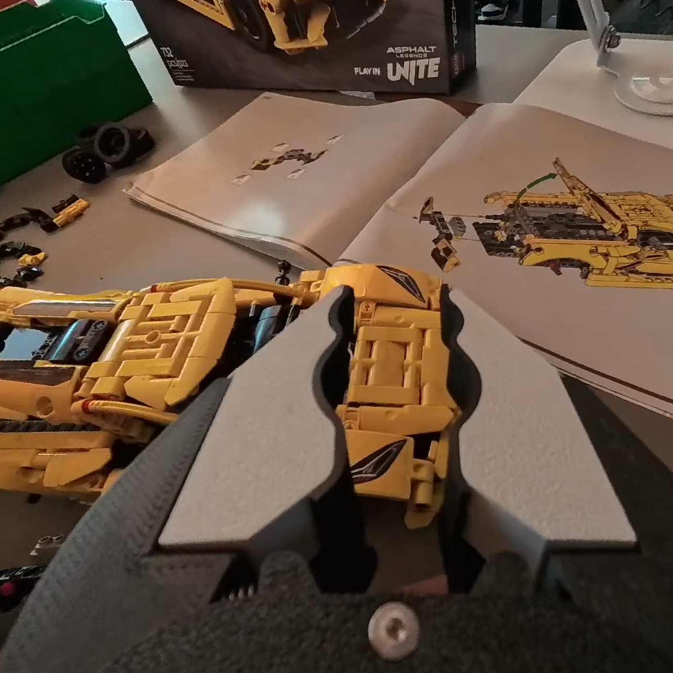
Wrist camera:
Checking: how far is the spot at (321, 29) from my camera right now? About 41.7 cm.
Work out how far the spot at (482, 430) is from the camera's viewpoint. About 7.8 cm.
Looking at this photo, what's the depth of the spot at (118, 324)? About 22.2 cm.
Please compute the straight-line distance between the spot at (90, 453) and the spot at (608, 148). About 35.0 cm.
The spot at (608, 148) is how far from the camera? About 26.9 cm.
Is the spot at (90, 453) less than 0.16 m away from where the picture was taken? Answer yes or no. No.
